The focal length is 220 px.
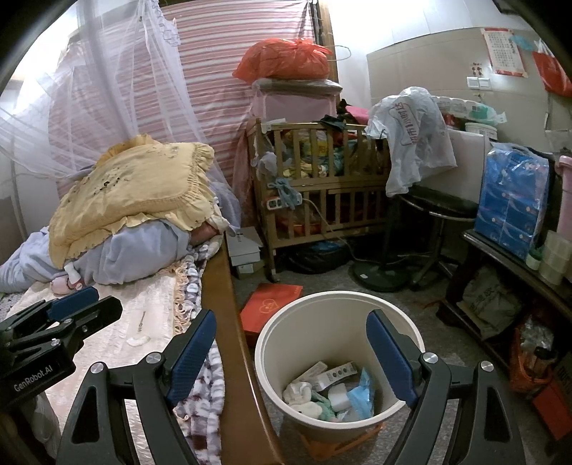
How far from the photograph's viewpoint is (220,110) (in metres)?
1.31

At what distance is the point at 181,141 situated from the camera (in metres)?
0.72

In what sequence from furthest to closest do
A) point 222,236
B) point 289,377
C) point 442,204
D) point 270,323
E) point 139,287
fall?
point 442,204
point 222,236
point 139,287
point 289,377
point 270,323

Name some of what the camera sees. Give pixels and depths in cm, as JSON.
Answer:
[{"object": "bin", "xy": [272, 361], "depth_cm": 34.9}]

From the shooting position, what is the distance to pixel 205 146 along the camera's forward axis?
693 mm

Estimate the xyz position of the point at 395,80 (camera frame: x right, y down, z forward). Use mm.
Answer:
(895, -1441, 1245)

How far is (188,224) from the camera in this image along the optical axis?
19.94 inches

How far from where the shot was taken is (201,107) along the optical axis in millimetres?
1247

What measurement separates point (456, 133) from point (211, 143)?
60.35 inches

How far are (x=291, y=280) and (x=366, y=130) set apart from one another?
0.90 metres

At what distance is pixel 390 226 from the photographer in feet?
3.47

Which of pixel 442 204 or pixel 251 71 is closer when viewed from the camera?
pixel 442 204

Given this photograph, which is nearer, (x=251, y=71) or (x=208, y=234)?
(x=208, y=234)

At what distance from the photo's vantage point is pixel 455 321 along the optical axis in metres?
0.74

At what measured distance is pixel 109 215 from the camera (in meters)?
0.45

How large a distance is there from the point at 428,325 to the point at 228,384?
37.11 inches

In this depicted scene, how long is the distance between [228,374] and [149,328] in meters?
0.20

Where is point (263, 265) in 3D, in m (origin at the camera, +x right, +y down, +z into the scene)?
(-0.146, 0.072, 1.278)
